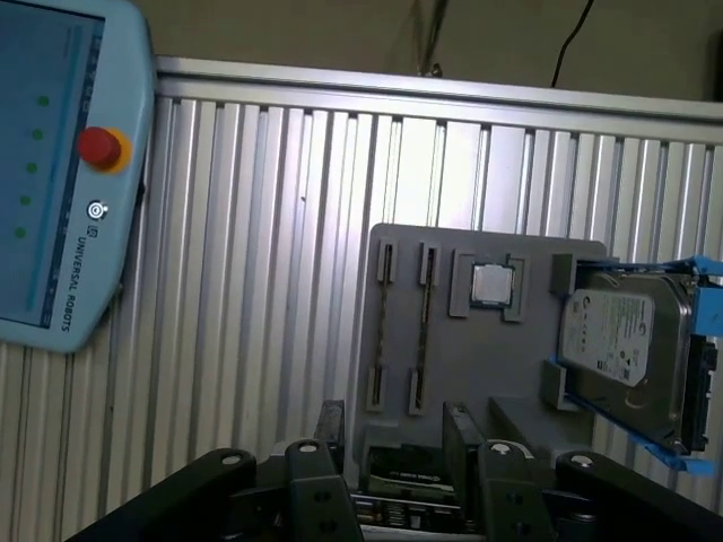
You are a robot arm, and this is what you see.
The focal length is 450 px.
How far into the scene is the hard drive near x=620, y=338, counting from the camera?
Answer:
29.8 cm
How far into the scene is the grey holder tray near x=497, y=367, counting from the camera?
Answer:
39.0 cm
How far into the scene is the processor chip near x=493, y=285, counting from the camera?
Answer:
37.8 cm
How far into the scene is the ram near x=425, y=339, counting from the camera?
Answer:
38.7 cm
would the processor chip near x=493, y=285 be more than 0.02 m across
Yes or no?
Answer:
yes
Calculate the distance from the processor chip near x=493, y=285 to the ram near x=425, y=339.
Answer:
7.4 cm
